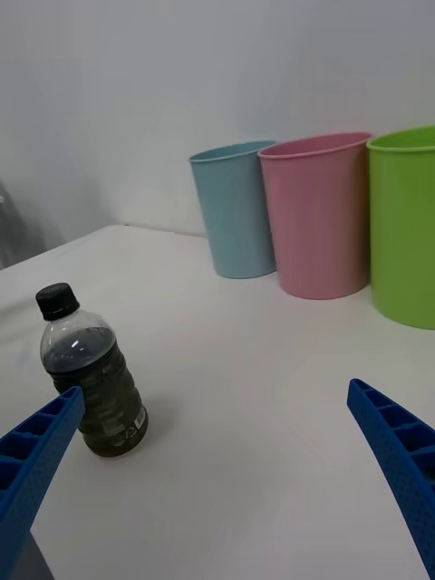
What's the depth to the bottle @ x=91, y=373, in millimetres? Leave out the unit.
315
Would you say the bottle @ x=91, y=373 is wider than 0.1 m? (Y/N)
N
